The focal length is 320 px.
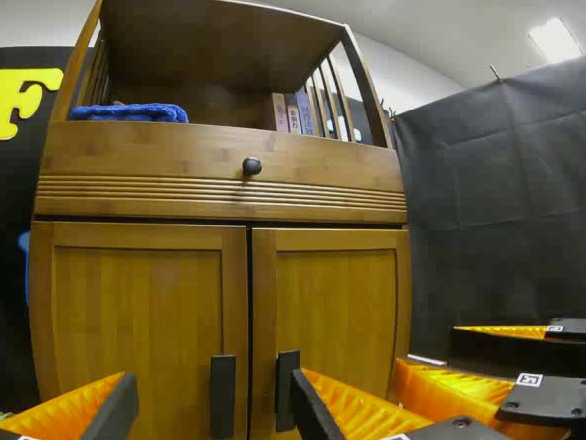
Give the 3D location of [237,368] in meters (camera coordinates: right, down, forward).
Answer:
(-0.061, 0.218, 0.367)

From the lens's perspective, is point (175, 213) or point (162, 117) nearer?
point (175, 213)

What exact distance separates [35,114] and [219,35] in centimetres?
60.4

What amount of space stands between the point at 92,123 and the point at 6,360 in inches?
29.99

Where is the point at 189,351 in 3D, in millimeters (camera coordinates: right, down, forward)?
(-120, 188, 351)

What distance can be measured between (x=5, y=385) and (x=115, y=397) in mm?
877

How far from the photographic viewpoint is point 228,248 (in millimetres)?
391

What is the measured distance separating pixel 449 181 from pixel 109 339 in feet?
4.416

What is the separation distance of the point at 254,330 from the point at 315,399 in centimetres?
28.7

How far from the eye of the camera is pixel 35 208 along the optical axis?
0.299 metres

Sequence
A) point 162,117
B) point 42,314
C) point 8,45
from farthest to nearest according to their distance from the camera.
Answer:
point 8,45
point 162,117
point 42,314

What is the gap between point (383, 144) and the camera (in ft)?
1.944

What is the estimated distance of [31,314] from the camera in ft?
0.881

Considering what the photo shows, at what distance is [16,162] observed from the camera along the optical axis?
615 mm

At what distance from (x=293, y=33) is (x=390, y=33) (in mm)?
2022

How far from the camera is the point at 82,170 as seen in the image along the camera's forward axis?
336mm

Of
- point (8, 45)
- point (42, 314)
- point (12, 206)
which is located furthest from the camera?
point (8, 45)

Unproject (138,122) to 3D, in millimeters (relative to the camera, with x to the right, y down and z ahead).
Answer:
(-206, -157, 385)

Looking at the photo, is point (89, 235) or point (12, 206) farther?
point (12, 206)

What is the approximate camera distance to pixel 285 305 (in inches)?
16.34

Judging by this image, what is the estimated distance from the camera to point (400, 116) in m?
1.512

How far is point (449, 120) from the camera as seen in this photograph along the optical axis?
126.5 cm
